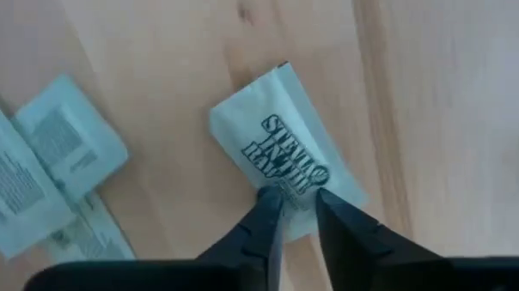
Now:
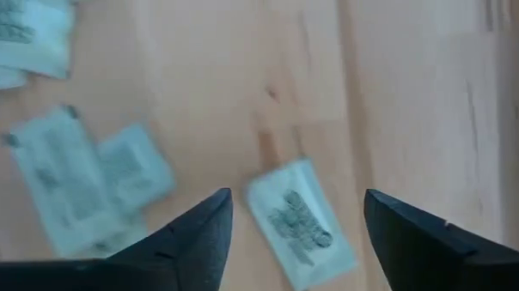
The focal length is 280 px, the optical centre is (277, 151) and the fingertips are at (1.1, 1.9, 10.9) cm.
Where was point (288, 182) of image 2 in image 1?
[263, 102]
